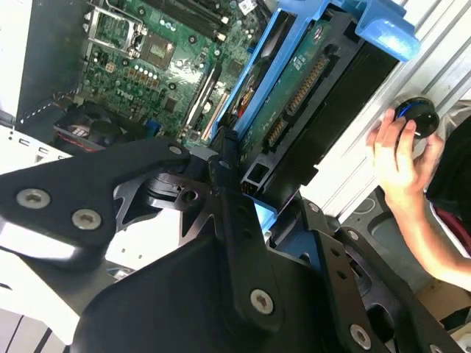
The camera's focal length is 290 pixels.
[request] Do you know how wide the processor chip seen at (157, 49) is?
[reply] Approx. 4.0cm
